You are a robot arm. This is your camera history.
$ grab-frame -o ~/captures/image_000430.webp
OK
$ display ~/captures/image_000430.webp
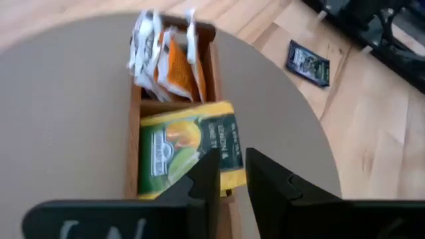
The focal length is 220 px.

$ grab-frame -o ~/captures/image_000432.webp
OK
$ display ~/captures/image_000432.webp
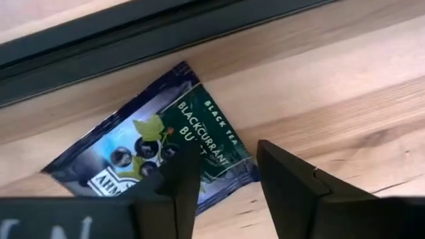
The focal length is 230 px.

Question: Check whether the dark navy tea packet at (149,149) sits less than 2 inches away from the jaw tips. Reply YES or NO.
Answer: YES.

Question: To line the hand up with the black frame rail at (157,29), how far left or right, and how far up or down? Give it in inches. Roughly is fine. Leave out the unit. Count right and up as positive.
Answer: [-1, 2]

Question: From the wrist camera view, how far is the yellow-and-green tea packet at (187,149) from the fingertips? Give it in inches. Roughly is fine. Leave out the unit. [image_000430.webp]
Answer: 2

